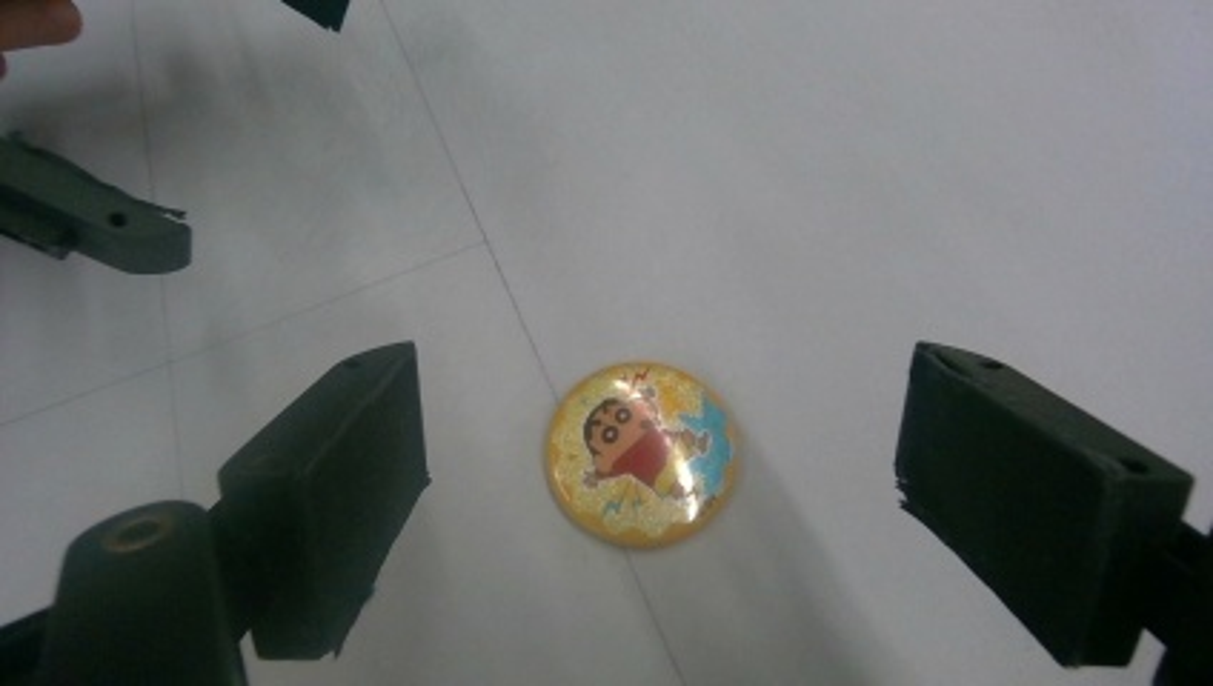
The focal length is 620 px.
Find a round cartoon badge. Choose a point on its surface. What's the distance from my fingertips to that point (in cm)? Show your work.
Where the fingertips would meet: pixel (654, 378), depth ≈ 11.2 cm
Round cartoon badge: pixel (642, 438), depth ≈ 14.2 cm
Ahead = object depth - fingertip depth = 14.2 - 11.2 = 3.0 cm
Right of the fingertips ≈ 0.0 cm
Down from the fingertips ≈ 1.5 cm
Straight-line distance = sqrt(ahead^2 + right^2 + down^2) = sqrt(3.0^2 + 0.0^2 + 1.5^2) = 3.4 cm
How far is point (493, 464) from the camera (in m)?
0.148
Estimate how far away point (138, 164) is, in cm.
20.4
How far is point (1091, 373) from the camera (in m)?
0.149
